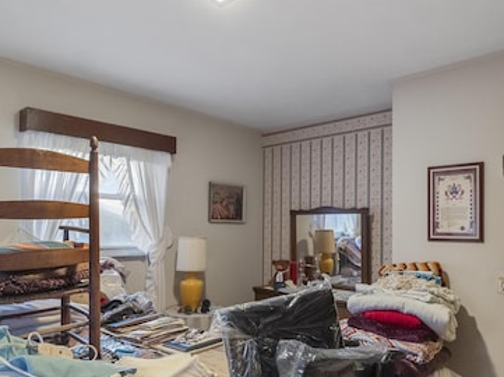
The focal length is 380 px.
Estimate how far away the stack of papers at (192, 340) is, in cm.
191.8
